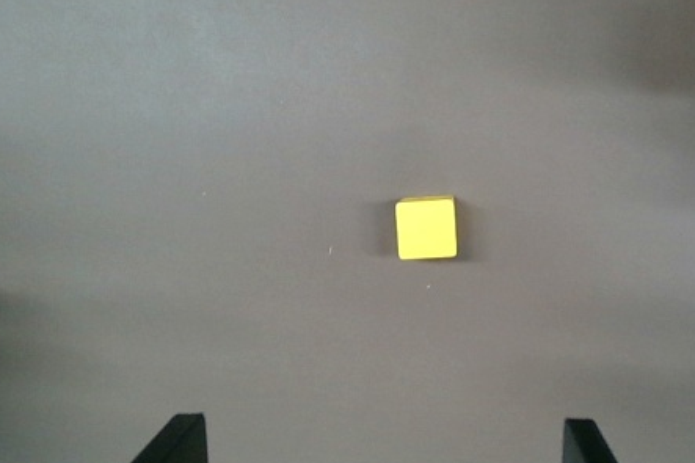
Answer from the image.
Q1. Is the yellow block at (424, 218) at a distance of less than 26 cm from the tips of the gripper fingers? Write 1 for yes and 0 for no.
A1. 0

